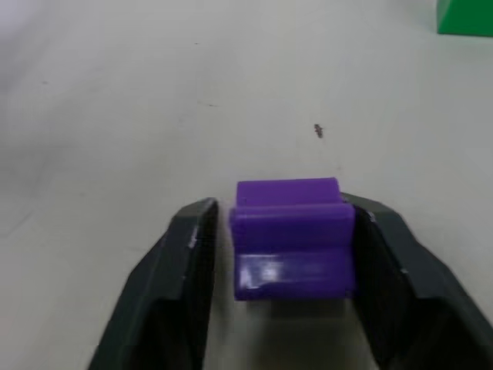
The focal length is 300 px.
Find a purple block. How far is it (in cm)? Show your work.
Pixel: (292, 235)
Edges: (291, 179), (294, 298)
Apparent span = √((294 - 291)² + (298 - 179)²) = 119 px
Physical span ≈ 3.1 cm
Depth = focal length · physical span / apparent span = 300 · 3.1 / 119 = 7.8 cm
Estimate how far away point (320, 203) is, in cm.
8.0
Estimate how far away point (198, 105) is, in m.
0.136
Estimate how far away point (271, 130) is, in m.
0.124
